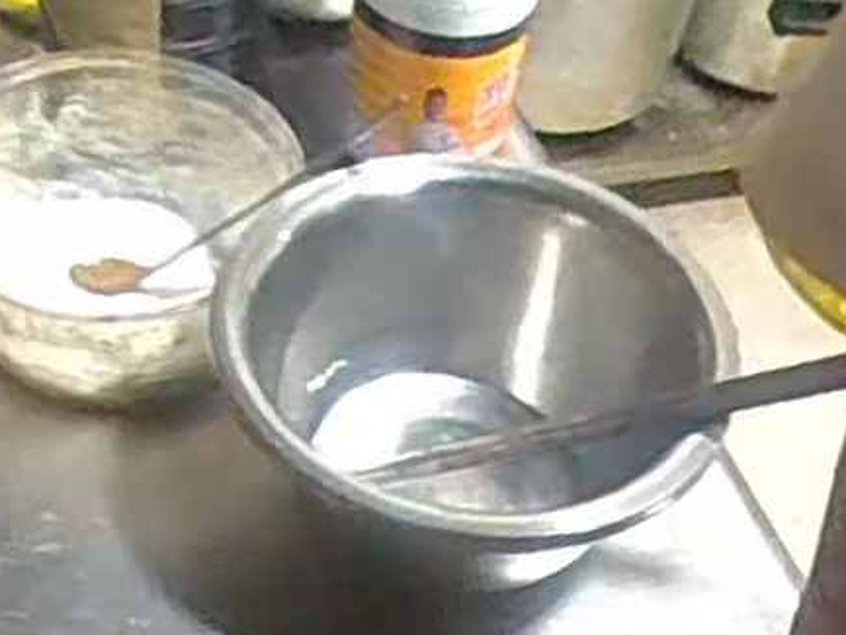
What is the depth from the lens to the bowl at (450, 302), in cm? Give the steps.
Opposite edges: (211, 351), (737, 351)
Physical size across the line of sight ≈ 20.9 cm
Size in pixels = 737 - 211 = 526 px
Focal length ≈ 1440 px
Distance from the camera = focal length × physical size / size in pixels = 1440 × 20.9 / 526 = 57.2 cm
